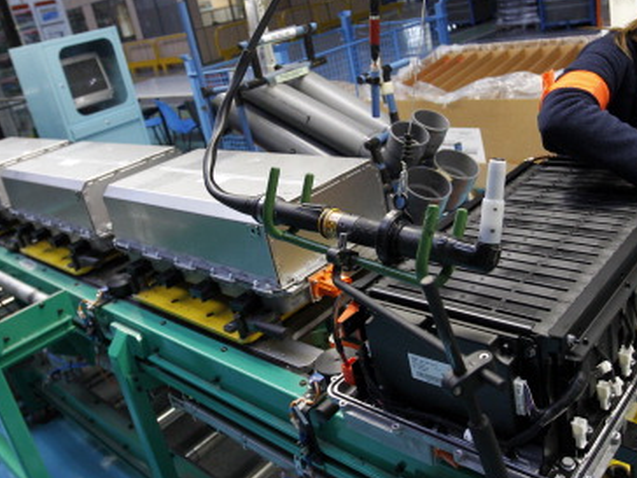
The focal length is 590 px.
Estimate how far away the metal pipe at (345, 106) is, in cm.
222.9
